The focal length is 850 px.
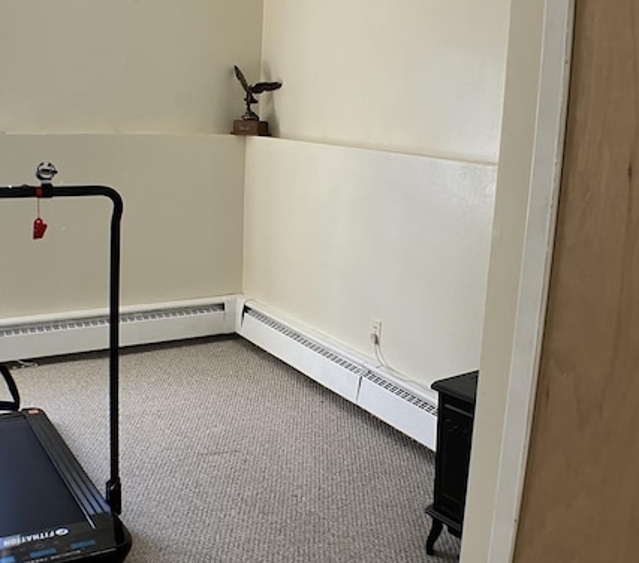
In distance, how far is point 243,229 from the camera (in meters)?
4.73

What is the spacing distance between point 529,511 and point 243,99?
3.07 meters

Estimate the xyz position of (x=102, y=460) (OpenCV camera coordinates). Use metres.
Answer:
(-0.83, 0.68, 3.14)

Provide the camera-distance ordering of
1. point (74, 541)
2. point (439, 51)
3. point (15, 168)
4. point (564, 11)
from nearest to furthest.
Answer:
1. point (564, 11)
2. point (74, 541)
3. point (439, 51)
4. point (15, 168)

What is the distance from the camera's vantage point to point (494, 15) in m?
3.10

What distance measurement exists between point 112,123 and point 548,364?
114 inches

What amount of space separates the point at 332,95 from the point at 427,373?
1424 millimetres

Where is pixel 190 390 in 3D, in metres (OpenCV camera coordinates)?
(-0.60, 0.51, 3.91)

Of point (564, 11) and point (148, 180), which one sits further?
point (148, 180)

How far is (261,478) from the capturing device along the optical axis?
307 centimetres

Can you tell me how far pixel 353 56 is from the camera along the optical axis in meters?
3.86

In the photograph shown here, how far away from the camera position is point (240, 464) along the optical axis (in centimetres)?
316

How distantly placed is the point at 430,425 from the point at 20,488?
1.53m

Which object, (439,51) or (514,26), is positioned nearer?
(514,26)

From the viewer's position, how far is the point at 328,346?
13.0 ft

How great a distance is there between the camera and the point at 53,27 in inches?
159

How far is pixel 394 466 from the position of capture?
3.22 m

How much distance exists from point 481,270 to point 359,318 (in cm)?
86

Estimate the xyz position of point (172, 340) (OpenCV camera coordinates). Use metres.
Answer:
(-0.80, 0.32, 4.57)

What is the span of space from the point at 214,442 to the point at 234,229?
1.65 meters

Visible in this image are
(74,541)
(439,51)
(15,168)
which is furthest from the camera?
(15,168)

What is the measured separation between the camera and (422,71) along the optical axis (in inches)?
136

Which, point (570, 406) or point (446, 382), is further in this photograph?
point (446, 382)
